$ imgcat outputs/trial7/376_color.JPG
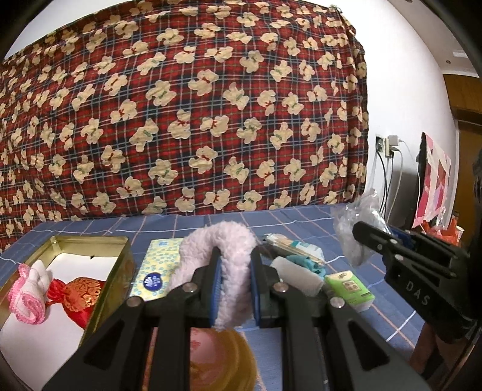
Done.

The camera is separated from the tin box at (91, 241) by 24.5 cm.
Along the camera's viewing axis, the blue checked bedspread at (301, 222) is 45.6 cm out.
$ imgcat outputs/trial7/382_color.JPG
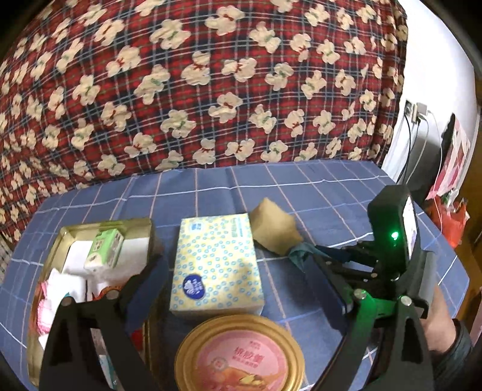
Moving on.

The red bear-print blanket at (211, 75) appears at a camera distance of 30.1 cm.
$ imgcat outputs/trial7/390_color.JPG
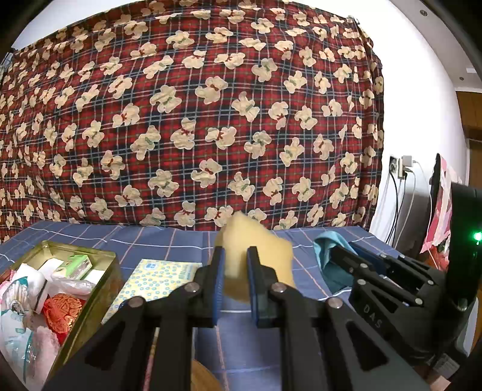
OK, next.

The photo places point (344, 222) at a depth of 56.8 cm.
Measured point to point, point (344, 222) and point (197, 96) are 60.2 cm apart.
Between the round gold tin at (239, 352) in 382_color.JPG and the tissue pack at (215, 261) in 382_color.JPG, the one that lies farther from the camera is the tissue pack.
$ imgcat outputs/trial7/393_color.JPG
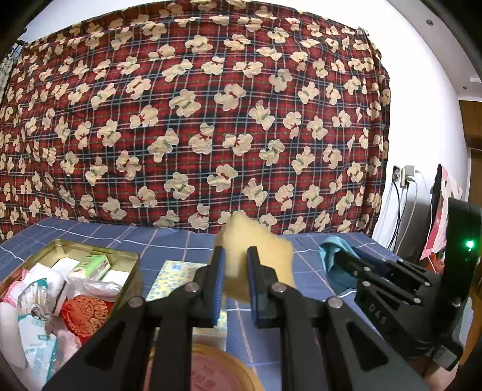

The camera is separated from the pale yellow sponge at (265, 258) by 12.8 cm.
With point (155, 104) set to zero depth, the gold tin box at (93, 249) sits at -12.6 cm.
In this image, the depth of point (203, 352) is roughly 11.3 cm.
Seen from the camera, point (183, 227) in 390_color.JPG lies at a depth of 47.8 cm.
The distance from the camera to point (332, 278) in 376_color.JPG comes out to 20.8 cm.
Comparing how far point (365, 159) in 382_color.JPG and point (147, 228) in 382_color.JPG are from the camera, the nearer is point (147, 228) in 382_color.JPG.
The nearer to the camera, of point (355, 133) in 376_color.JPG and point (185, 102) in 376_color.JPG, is point (185, 102) in 376_color.JPG.
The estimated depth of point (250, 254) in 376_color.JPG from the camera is 10.7 cm.
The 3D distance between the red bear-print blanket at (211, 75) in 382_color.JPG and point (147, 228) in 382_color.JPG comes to 31.2 cm.
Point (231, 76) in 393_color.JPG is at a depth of 37.1 cm.
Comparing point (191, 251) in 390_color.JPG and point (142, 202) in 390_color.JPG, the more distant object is point (142, 202) in 390_color.JPG.
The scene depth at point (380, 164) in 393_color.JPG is 50.1 cm.
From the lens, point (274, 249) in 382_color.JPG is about 24.3 cm away.
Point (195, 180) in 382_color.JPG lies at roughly 40.3 cm from the camera.
